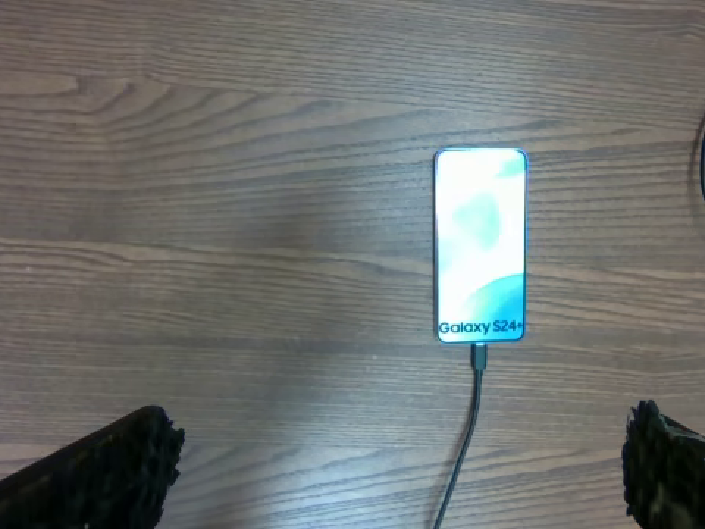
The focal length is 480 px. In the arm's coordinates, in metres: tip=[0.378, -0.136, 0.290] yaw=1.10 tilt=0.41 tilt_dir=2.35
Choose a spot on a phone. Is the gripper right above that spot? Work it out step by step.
Phone: pixel (479, 174)
Spot straight below the gripper: (356, 280)
Gap right in the image ≈ 0.098 m
Gap up in the image ≈ 0.087 m
Image right, in the arm's axes = (cos(yaw), sin(yaw)) = (cos(1.10), sin(1.10)) = (0.454, 0.891)
Image up, in the arm's axes = (-sin(yaw), cos(yaw)) = (-0.891, 0.454)
Move = gap right × image right + gap up × image up = 0.098 × (0.454, 0.891) + 0.087 × (-0.891, 0.454) = (-0.033, 0.127) m
New position = tip + move = (0.378, -0.136) + (-0.033, 0.127) = (0.345, -0.009) m
Distance to move = √((-0.033)² + 0.127²) = 0.131 m
Lined up (within 0.02 m)? 0.131 ≥ 0.02, so no
